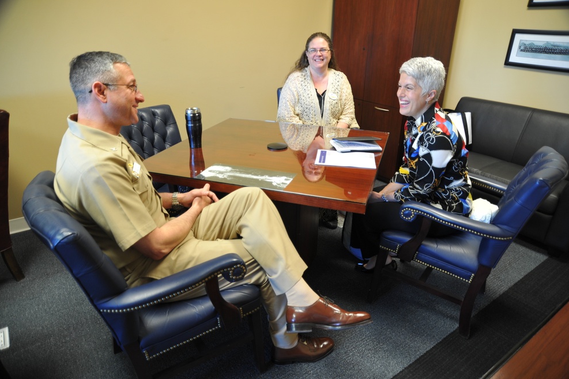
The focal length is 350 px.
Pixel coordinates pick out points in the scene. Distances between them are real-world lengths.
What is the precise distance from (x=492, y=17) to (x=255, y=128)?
237 cm

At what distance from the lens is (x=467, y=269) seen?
1.55 metres

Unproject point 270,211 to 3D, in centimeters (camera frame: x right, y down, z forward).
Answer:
(-6, 9, 141)

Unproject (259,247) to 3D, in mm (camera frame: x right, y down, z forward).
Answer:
(-94, 218, 1340)

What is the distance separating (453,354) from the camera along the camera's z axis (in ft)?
5.27

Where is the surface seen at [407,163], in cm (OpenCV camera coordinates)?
(61, -13, 174)

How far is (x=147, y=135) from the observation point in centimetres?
221

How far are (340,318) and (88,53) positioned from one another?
4.58 feet

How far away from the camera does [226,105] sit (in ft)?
11.1

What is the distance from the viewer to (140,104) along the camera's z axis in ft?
9.35

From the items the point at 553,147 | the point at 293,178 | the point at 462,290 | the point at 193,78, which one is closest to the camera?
the point at 293,178

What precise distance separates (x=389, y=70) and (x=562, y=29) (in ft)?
4.18

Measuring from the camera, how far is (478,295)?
1.99 meters

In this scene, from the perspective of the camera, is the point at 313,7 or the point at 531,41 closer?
the point at 531,41

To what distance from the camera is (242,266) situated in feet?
3.72

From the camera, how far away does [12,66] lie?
2.30m

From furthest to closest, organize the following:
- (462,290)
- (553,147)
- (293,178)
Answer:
(553,147), (462,290), (293,178)

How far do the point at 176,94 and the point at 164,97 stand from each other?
0.11 meters

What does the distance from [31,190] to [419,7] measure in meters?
2.91

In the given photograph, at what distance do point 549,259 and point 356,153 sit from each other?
1.59m

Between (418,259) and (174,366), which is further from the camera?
(418,259)

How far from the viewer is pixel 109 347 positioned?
1.65 metres

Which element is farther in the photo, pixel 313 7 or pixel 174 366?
pixel 313 7
